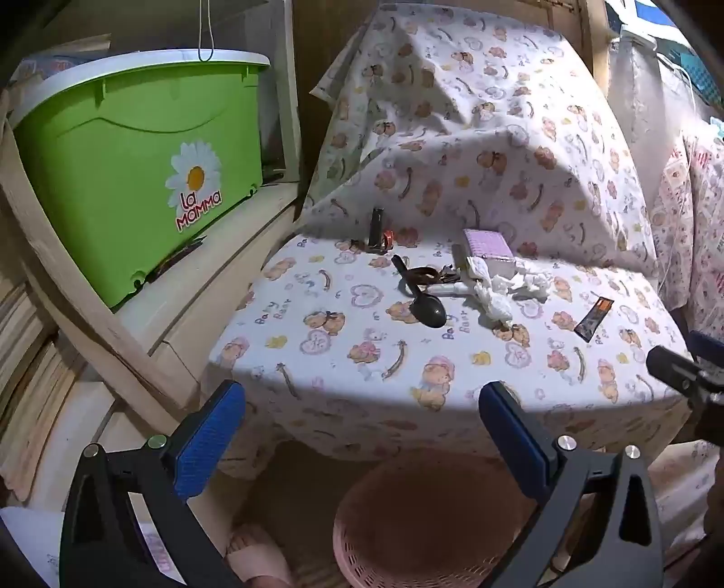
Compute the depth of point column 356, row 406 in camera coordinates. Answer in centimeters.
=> 18.9 cm
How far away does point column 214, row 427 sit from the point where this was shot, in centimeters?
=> 7.8 cm
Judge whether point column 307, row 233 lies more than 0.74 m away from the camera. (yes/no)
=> No
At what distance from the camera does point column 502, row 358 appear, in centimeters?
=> 20.1 cm
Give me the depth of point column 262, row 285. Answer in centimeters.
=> 28.6 cm
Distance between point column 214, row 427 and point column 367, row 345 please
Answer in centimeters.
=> 15.3 cm
